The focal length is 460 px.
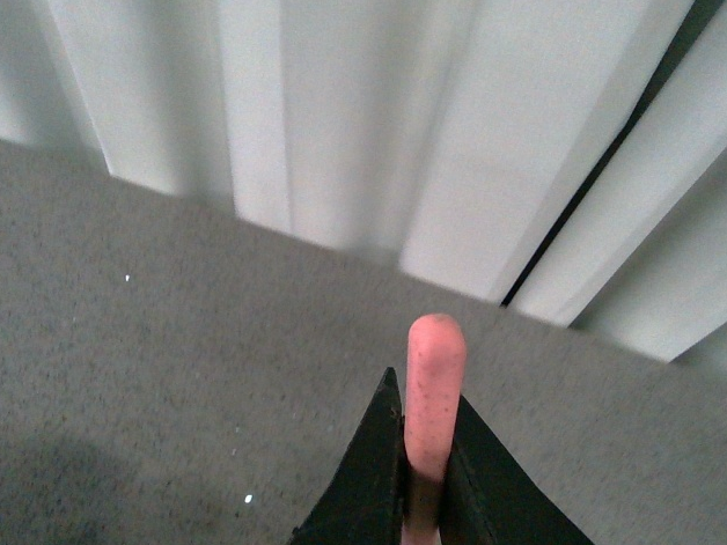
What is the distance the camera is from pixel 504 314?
46.3 centimetres

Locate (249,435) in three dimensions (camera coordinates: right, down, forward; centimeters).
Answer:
(-8.8, 12.6, 35.3)

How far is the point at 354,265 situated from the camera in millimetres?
479

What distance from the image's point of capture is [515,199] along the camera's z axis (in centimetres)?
36.8

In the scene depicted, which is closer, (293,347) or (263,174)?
(293,347)

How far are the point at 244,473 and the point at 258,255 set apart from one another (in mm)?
214

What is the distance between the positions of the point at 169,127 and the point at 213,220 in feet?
0.329

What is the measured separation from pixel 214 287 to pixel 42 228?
188mm

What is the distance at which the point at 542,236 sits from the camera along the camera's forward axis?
16.00 inches

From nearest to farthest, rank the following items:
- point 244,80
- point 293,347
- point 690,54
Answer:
point 690,54 < point 244,80 < point 293,347

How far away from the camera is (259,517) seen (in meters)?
0.317

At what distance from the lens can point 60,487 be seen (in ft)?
1.025

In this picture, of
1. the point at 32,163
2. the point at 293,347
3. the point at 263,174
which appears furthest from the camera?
the point at 32,163

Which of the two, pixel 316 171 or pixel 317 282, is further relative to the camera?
pixel 317 282

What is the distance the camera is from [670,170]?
1.028ft

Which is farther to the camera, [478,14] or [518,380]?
[518,380]

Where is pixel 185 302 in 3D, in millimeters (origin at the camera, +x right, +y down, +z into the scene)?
(-163, 28, 422)

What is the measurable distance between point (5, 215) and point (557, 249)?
0.537 m

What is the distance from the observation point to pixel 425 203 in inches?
16.27

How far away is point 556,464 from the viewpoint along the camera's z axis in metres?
0.373

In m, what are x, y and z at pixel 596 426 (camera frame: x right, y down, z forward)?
(0.205, 0.135, 0.400)

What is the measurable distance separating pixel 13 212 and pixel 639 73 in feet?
1.835

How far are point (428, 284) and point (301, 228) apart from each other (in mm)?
144
